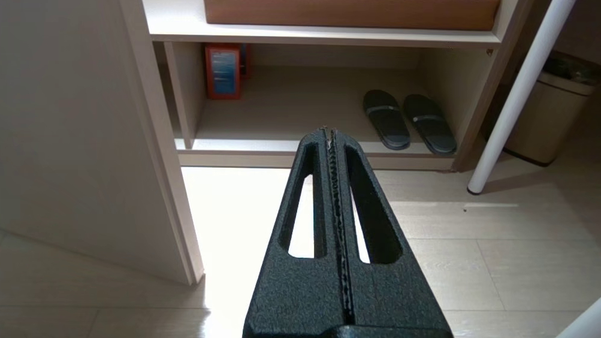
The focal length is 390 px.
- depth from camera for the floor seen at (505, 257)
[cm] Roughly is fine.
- roughly 96 cm
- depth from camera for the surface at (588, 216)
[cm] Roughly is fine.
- roughly 105 cm
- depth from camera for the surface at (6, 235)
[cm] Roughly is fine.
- roughly 95 cm
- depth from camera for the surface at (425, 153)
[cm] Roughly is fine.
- roughly 114 cm
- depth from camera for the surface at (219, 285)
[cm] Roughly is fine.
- roughly 88 cm
